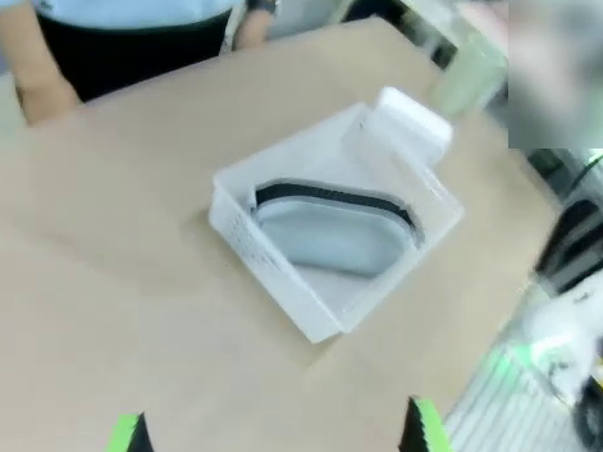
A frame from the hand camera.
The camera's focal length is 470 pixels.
direction to move the small white box at x=382, y=149 to reach the watch at x=264, y=3, left or right: left
Along the image's vertical axis, the watch at x=264, y=3 is displaced from the small white box at x=382, y=149 in this direction: up.
